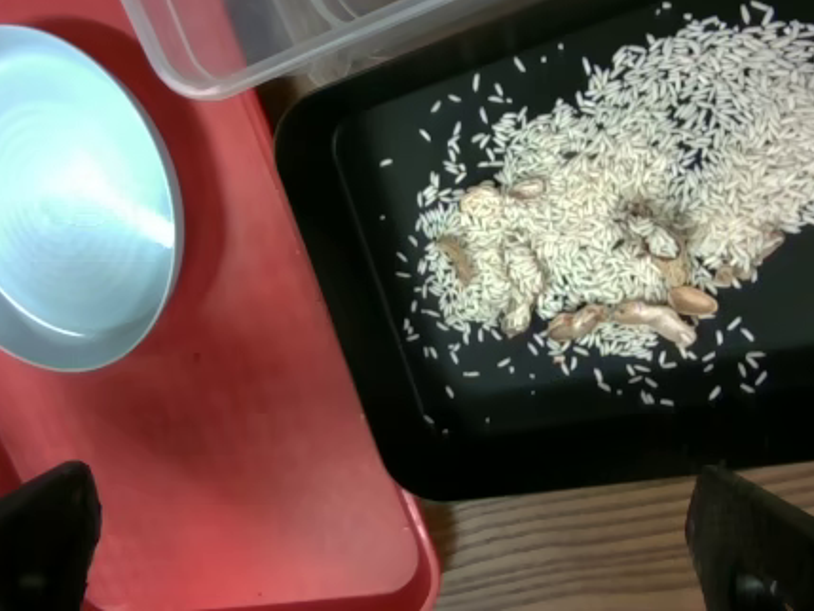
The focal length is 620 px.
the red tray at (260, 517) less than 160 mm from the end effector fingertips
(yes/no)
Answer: no
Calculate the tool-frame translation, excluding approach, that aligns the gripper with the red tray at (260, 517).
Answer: left by 79 mm / down by 212 mm
